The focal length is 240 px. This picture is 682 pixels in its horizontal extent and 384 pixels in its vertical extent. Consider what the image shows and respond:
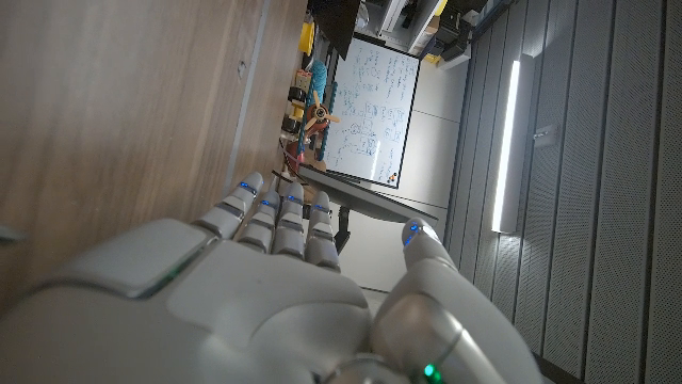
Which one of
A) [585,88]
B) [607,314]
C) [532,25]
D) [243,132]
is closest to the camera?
[243,132]

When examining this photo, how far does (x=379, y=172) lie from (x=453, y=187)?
0.856 m

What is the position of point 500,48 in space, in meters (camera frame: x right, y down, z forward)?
(1.499, -1.261, 2.159)

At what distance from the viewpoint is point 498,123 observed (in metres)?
2.015

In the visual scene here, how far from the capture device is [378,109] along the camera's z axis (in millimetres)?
2163

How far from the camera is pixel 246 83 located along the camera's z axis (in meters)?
0.273

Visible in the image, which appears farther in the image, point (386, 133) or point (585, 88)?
point (386, 133)

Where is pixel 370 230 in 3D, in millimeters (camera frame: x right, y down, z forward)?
(339, 306, 2359)

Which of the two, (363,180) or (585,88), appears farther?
(363,180)

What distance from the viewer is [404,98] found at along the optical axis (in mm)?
2194

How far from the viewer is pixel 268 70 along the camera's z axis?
34.9cm

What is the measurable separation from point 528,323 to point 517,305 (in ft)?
0.351

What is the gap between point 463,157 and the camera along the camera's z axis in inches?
93.08

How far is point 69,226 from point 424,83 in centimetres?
285.9

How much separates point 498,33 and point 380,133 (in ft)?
4.726

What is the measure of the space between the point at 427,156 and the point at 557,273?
1.410 metres

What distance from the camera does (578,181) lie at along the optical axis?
133.7 centimetres

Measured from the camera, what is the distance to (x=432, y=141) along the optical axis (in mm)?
2477

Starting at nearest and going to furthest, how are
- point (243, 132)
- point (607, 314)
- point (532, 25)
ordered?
point (243, 132) < point (607, 314) < point (532, 25)

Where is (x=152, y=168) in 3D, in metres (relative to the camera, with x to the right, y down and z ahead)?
(-0.111, -0.017, 0.143)

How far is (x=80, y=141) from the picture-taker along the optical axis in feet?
0.317

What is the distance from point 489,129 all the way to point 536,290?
1.270 meters
